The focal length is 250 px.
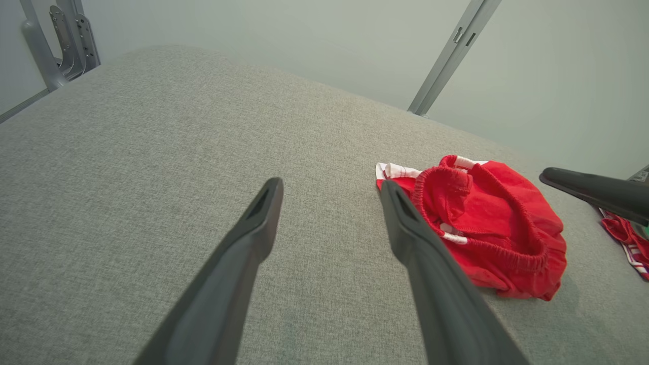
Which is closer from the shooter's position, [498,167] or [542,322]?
[542,322]

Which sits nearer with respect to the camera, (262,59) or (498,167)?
(498,167)

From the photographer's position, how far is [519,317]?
208 millimetres

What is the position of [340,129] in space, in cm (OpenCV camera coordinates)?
(2.2, -5.6, 31.6)

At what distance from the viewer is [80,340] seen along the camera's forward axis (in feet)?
0.401

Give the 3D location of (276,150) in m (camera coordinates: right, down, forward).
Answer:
(-0.049, -0.023, 0.253)

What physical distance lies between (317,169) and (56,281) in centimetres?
20.3

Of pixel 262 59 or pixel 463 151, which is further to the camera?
pixel 262 59

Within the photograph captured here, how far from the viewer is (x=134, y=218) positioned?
16.9 cm

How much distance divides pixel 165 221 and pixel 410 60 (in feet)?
2.233

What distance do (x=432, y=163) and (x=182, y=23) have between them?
0.624 m

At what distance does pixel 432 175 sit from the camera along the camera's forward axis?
0.724 ft

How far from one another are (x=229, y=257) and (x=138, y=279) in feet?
0.409

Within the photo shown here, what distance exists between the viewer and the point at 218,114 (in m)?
0.266

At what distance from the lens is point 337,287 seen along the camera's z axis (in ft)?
0.596

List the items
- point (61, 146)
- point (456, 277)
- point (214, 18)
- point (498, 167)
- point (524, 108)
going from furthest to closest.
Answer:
point (524, 108) > point (214, 18) > point (498, 167) > point (61, 146) > point (456, 277)

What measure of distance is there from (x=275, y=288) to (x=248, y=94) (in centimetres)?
23.8

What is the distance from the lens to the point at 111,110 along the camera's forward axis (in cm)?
23.1

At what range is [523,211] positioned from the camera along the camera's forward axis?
0.216 meters

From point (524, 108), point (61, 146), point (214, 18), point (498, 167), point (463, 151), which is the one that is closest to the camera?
point (61, 146)

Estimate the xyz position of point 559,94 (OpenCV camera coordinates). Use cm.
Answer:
(64.9, -21.8, 65.2)

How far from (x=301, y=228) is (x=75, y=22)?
76.1 centimetres

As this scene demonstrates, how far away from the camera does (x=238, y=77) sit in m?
0.335
